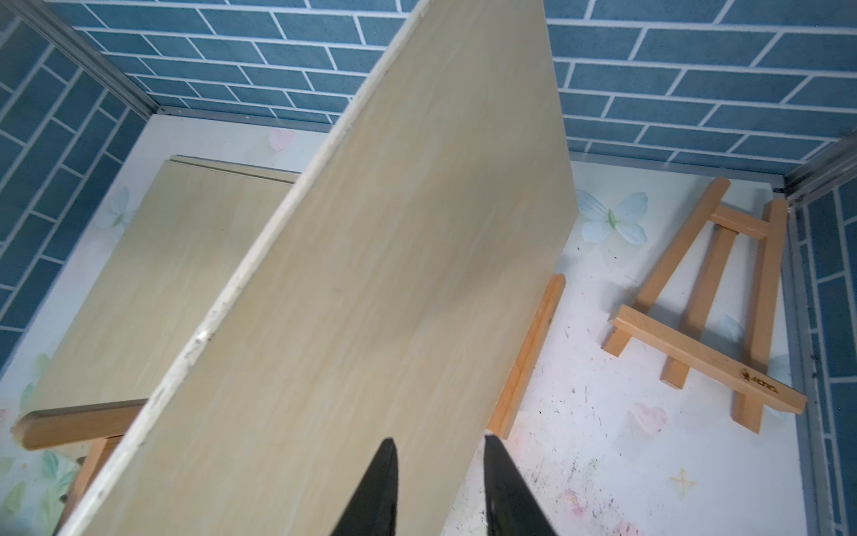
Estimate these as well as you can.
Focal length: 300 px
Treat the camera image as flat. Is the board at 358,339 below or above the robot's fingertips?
above
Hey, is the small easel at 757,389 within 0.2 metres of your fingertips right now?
no
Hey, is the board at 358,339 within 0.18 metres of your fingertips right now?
yes
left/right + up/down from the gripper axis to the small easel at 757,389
right by 0.352 metres, down by 0.159 metres
